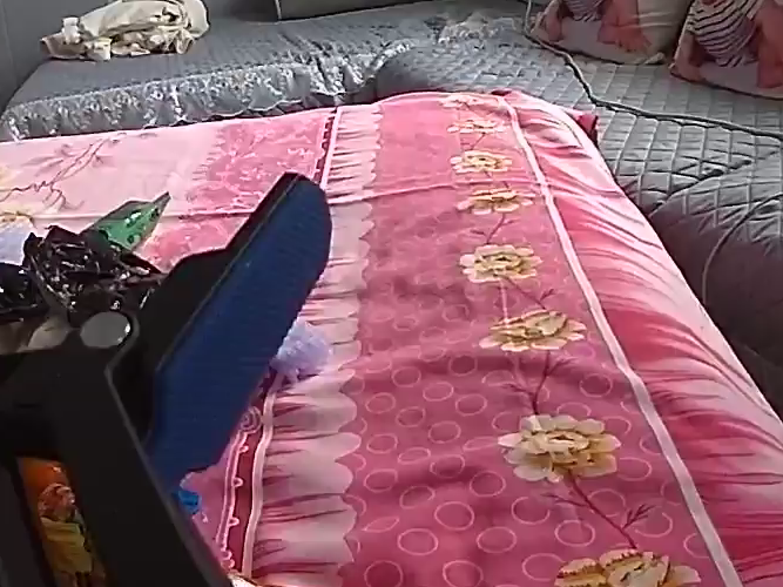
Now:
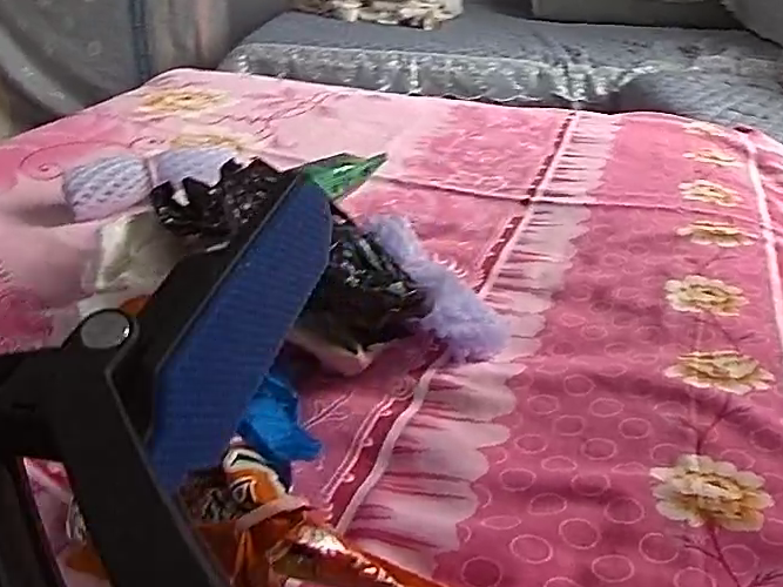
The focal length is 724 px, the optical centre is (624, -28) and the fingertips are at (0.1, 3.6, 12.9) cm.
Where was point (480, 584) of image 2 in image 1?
out of view
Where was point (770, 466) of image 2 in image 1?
[607, 410]
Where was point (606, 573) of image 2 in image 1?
[492, 546]
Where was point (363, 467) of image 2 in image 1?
[243, 507]
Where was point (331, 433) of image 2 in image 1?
[204, 483]
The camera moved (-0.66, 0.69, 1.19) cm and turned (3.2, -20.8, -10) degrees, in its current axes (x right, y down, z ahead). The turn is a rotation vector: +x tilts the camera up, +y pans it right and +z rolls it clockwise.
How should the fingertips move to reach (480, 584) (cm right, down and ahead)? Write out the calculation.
In image 1: out of view, so can't triangulate
Depth by eye ≈ 17.6 cm
Right of the camera ≈ -4.9 cm
Down from the camera ≈ 20.8 cm
Offset = (right, down, depth) - fingertips = (-4.9, 20.8, 17.6) - (0.1, 3.6, 12.9) = (-5.0, 17.2, 4.7) cm
Between the fingers? no
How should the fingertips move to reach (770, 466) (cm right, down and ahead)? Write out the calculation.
In image 1: (607, 410)
Lens distortion: too large to triangulate
Depth by eye ≈ 25.1 cm
Right of the camera ≈ 6.3 cm
Down from the camera ≈ 21.1 cm
Offset = (right, down, depth) - fingertips = (6.3, 21.1, 25.1) - (0.1, 3.6, 12.9) = (6.2, 17.5, 12.2) cm
Between the fingers? no
